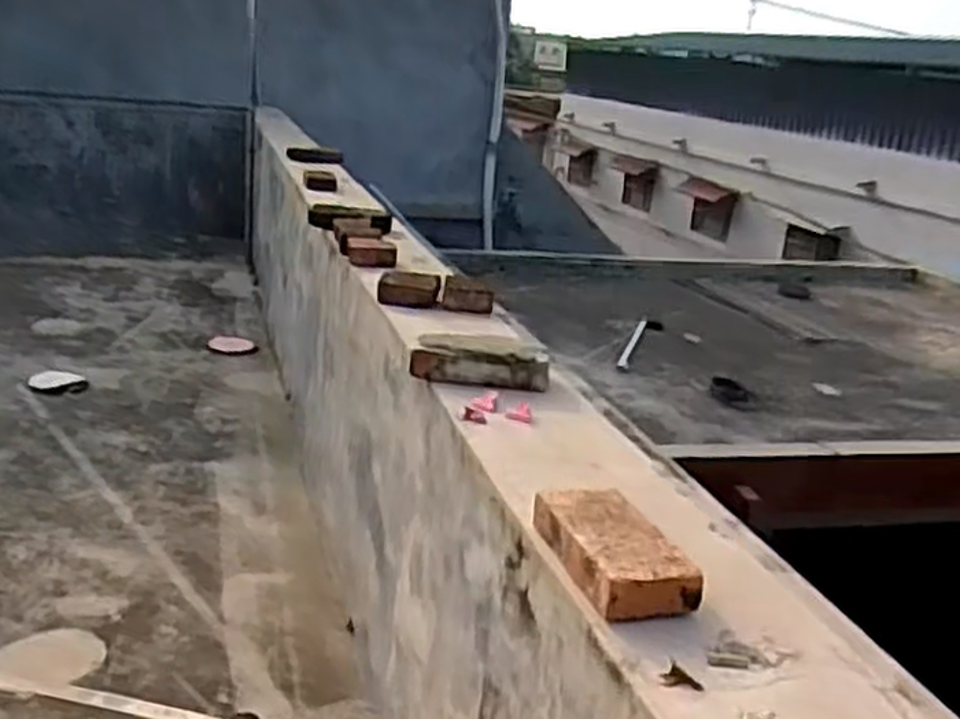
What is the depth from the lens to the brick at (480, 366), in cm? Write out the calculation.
Opposite edges: (410, 352), (549, 366)
Physical size parallel to the image plane ≈ 24.4 cm
Size in pixels = sqrt((549 - 410)^2 + (366 - 352)^2) = 140 px
Focal length ≈ 980 px
Distance = focal length * physical size / size in pixels = 980 * 24.4 / 140 = 170.8 cm
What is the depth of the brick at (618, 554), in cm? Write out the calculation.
Opposite edges: (547, 490), (673, 616)
Physical size parallel to the image plane ≈ 20.3 cm
Size in pixels = sqrt((673 - 547)^2 + (616 - 490)^2) = 178 px
Distance = focal length * physical size / size in pixels = 980 * 20.3 / 178 = 111.8 cm
